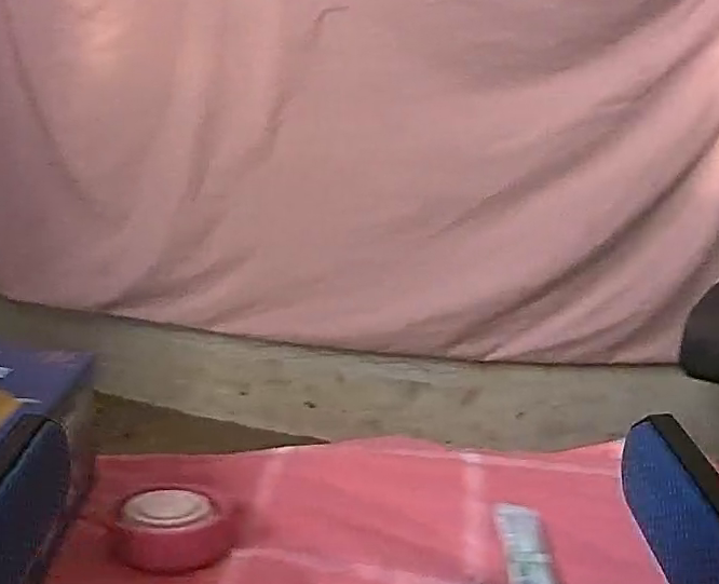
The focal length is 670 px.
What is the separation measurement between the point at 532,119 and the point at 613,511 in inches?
34.74

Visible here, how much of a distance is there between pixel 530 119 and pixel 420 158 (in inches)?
8.02

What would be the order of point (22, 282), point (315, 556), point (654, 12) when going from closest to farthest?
point (315, 556) < point (654, 12) < point (22, 282)

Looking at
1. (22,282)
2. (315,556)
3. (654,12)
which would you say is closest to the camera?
(315,556)

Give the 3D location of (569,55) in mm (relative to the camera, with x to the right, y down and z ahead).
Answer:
(367, -402, 1055)

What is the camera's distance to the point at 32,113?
108.4 centimetres

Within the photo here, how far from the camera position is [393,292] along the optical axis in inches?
46.26

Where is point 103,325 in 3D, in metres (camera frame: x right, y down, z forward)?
(-0.512, 0.074, 1.261)

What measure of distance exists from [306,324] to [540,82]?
599mm

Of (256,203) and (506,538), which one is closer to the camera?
(506,538)

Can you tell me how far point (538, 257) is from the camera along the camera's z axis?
1131 mm

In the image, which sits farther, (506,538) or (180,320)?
(180,320)

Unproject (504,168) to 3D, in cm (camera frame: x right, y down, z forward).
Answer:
(25.1, -20.9, 110.8)

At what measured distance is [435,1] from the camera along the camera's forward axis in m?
1.04

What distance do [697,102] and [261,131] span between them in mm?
783

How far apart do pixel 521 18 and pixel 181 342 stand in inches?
34.36

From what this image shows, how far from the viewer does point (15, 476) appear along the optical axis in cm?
8.6

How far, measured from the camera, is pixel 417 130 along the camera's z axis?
1100mm

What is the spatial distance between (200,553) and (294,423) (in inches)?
41.93

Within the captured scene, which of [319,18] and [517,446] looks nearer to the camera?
[319,18]

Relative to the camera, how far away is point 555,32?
1.04m

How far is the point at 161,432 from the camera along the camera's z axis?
1.25 metres

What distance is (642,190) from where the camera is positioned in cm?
108.4
